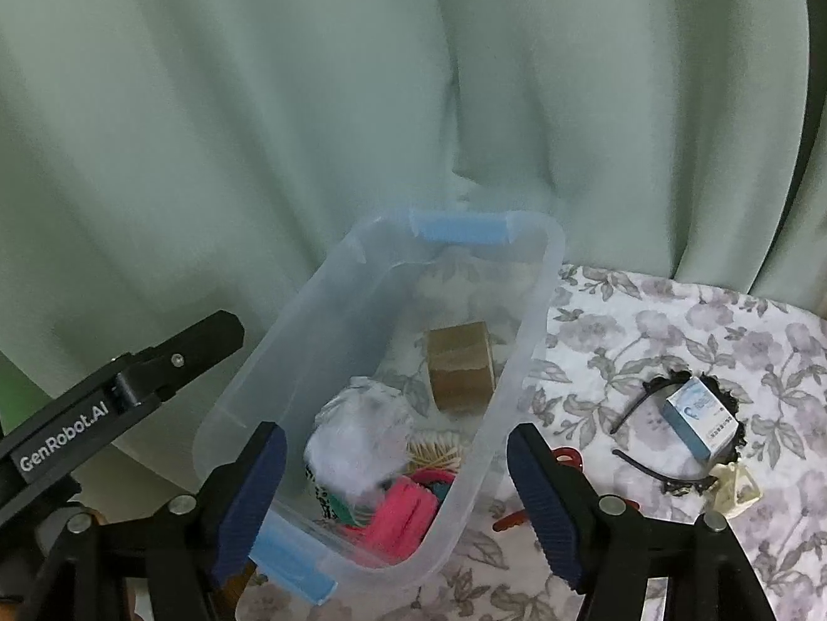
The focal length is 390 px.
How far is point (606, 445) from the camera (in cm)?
30.2
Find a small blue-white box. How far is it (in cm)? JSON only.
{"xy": [700, 416], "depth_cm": 25.5}
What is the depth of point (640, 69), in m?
0.232
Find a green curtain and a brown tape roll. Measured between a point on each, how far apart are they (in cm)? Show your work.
Green curtain: at (324, 71), depth ≈ 30.7 cm
Brown tape roll: at (460, 375), depth ≈ 33.3 cm
Offset in the image plane ≈ 31.2 cm
Depth offset = 33.3 − 30.7 = 2.6 cm
Straight-line distance = √(offset in the image plane² + depth offset²) = √(31.2² + 2.6²) = 31.3 cm
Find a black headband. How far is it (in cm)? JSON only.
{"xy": [666, 480], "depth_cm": 25.1}
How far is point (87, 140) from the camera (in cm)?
20.5
